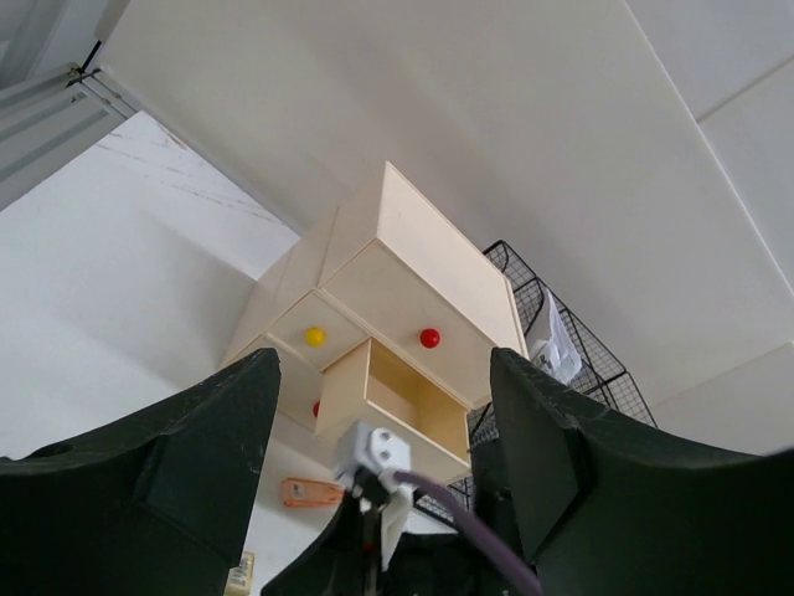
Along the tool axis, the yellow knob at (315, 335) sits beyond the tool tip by 19.0 centimeters.
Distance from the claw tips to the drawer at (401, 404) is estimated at 41.9 centimeters.
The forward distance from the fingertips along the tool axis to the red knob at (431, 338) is 18.5 centimeters.
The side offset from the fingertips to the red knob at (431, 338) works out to 3.6 centimeters right.
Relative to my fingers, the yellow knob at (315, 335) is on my left.
